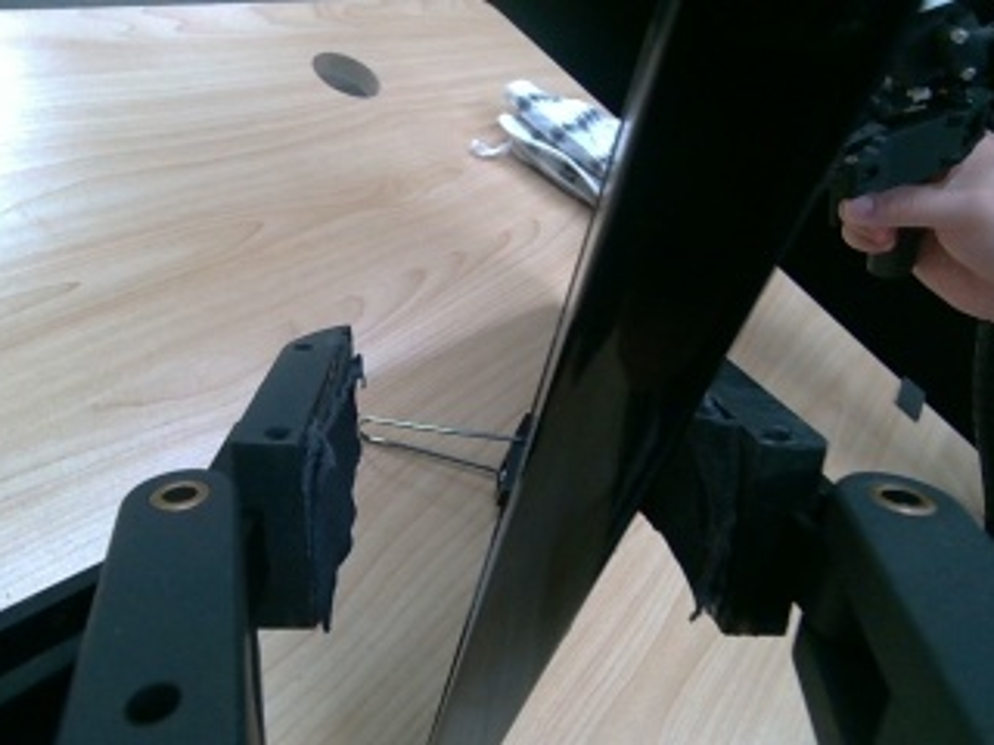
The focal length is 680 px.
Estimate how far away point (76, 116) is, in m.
0.340
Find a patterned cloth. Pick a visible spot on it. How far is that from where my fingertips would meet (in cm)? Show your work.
Where the fingertips would meet: at (483, 417), depth ≈ 11.4 cm
Patterned cloth: at (560, 131), depth ≈ 47.2 cm
Ahead = object depth - fingertip depth = 47.2 - 11.4 = 35.8 cm
Right of the fingertips ≈ 8.5 cm
Down from the fingertips ≈ -17.6 cm
Total distance = √(ahead² + right² + down²) = √(35.8² + 8.5² + (-17.6)²) = 40.8 cm
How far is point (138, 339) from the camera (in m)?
0.280
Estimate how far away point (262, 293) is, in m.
0.322
